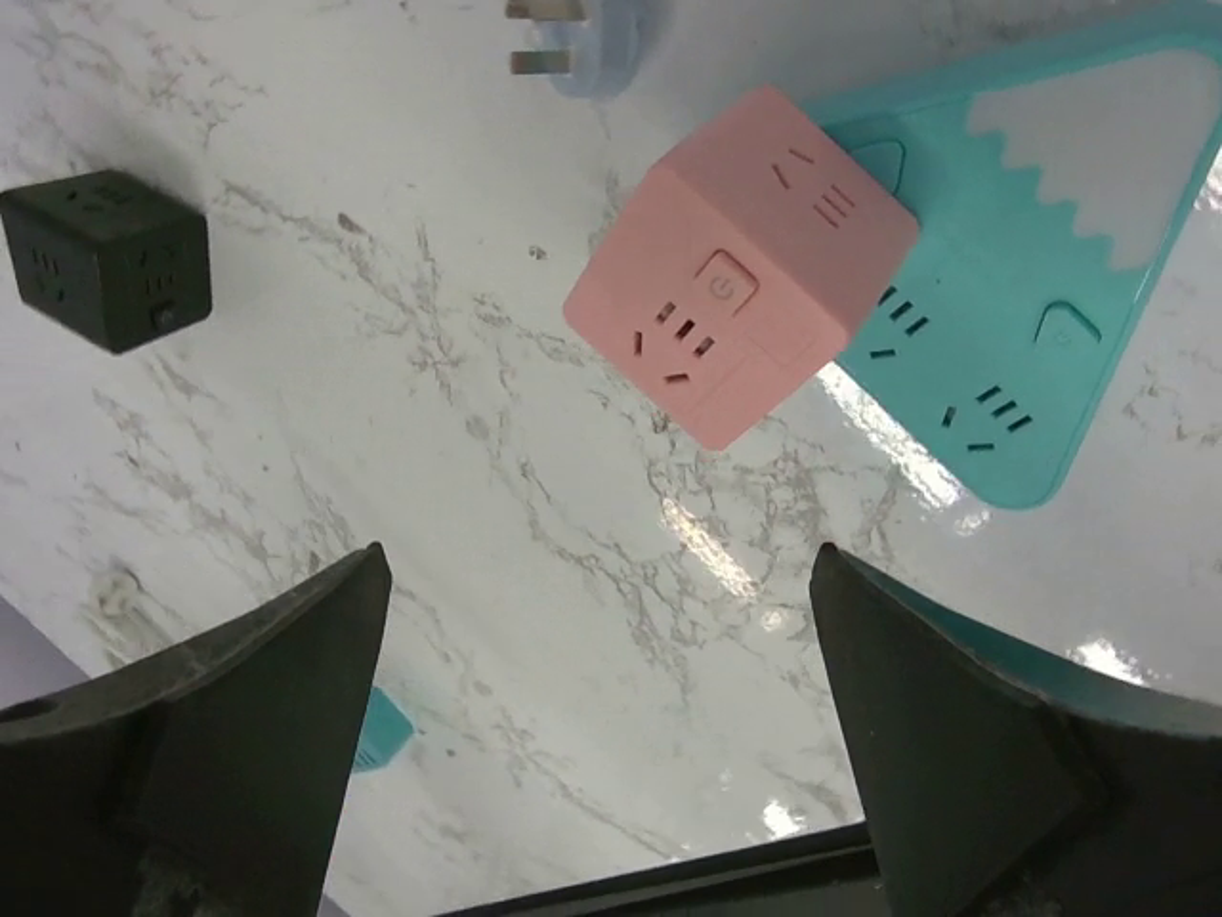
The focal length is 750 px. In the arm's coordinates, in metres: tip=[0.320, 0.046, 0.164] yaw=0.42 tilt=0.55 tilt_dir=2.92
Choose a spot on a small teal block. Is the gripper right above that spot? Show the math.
Small teal block: at (388, 730)
Going straight down, the gripper lands at: (707, 423)
Error right in the image ~ -0.235 m
Error up in the image ~ -0.333 m
Image right, in the arm's axes = (cos(yaw), sin(yaw)) = (cos(0.42), sin(0.42)) = (0.913, 0.408)
Image up, in the arm's axes = (-sin(yaw), cos(yaw)) = (-0.408, 0.913)
Move = error right * image right + error up * image up = -0.235 * (0.913, 0.408) + (-0.333) * (-0.408, 0.913) = (-0.079, -0.400) m
New position = tip + move = (0.320, 0.046) + (-0.079, -0.400) = (0.241, -0.354) m
Length of the move = sqrt((-0.079)**2 + (-0.400)**2) = 0.408 m
Lined up (within 0.02 m)? 0.408 >= 0.02, so no
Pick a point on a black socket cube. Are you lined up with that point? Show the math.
Black socket cube: at (107, 253)
Going straight down, the gripper lands at: (707, 423)
Error right in the image ~ -0.285 m
Error up in the image ~ 0.005 m
Image right, in the arm's axes = (cos(yaw), sin(yaw)) = (cos(0.42), sin(0.42)) = (0.913, 0.408)
Image up, in the arm's axes = (-sin(yaw), cos(yaw)) = (-0.408, 0.913)
Move = error right * image right + error up * image up = -0.285 * (0.913, 0.408) + 0.005 * (-0.408, 0.913) = (-0.262, -0.112) m
New position = tip + move = (0.320, 0.046) + (-0.262, -0.112) = (0.058, -0.066) m
Length of the move = sqrt((-0.262)**2 + (-0.112)**2) = 0.285 m
Lined up (within 0.02 m)? 0.285 >= 0.02, so no
